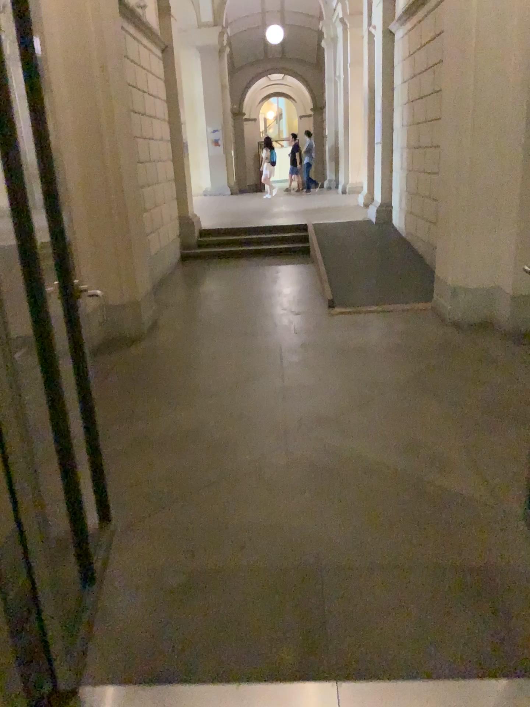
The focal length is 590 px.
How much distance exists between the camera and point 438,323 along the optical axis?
496 cm

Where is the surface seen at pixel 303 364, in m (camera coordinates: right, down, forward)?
(0.29, 0.14, 4.27)

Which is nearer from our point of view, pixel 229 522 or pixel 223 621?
pixel 223 621

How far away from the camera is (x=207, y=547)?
231 cm

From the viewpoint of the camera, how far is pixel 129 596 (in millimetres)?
2086

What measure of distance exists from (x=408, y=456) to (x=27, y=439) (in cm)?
192

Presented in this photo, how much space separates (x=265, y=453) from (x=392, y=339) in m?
1.97

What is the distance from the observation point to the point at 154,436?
3.31 meters

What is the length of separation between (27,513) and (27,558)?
125mm

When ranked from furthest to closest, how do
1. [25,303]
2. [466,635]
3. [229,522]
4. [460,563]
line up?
[229,522] → [460,563] → [466,635] → [25,303]

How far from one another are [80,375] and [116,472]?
3.24 feet

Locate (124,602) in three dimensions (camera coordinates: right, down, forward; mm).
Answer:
(-490, 899, 2061)

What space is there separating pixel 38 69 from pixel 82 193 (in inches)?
115

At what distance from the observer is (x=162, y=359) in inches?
179

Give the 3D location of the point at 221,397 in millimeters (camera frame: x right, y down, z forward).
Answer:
(-278, 336, 3797)

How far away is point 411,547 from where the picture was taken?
225cm

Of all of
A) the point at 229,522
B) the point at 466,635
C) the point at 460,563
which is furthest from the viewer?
the point at 229,522

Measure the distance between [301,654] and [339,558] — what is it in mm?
471

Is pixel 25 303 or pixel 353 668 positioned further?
pixel 353 668

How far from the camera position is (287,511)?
2529 millimetres

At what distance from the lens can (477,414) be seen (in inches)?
130

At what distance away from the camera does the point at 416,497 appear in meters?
2.56

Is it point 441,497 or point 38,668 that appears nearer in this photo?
point 38,668
